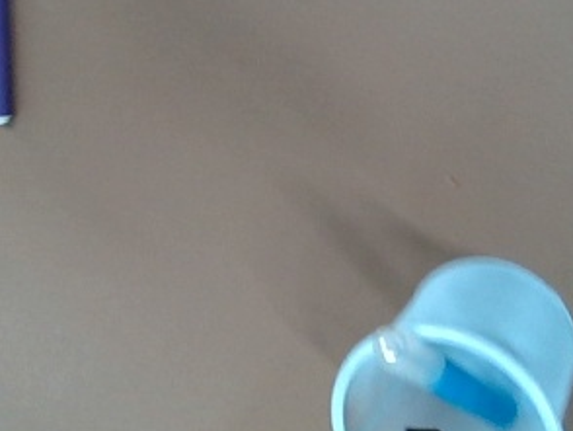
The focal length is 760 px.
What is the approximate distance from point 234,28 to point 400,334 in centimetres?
19.1

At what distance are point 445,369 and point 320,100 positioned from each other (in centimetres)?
14.9

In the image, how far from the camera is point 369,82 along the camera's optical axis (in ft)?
1.230

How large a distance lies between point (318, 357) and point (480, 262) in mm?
109

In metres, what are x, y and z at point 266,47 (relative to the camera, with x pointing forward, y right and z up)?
(0.394, -0.011, 0.088)

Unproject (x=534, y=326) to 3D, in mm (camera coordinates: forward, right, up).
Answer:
(326, 104, -46)

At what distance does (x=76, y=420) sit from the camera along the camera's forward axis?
0.526 m

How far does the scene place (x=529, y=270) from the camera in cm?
36.4

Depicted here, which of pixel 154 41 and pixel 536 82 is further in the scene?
pixel 154 41

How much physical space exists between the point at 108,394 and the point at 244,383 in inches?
4.33

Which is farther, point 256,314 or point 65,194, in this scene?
point 65,194

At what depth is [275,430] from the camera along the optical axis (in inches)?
17.82

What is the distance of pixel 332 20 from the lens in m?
0.375

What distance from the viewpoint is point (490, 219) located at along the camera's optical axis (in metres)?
0.366

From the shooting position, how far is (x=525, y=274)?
36.5cm

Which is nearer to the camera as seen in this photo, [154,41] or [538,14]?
[538,14]

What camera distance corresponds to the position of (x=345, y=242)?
0.402m
